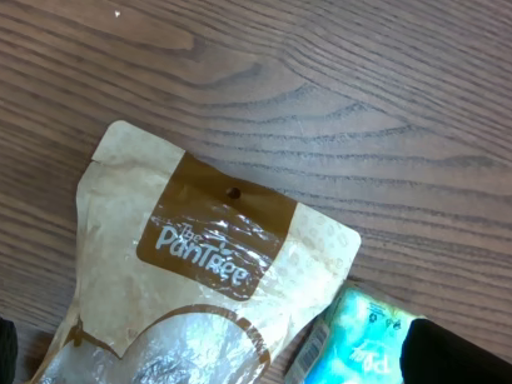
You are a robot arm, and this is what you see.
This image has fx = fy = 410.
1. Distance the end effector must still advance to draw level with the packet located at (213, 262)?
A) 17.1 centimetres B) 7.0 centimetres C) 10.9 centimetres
C
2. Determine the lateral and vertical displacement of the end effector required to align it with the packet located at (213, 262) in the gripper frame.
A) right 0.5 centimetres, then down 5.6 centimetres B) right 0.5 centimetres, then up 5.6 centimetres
A
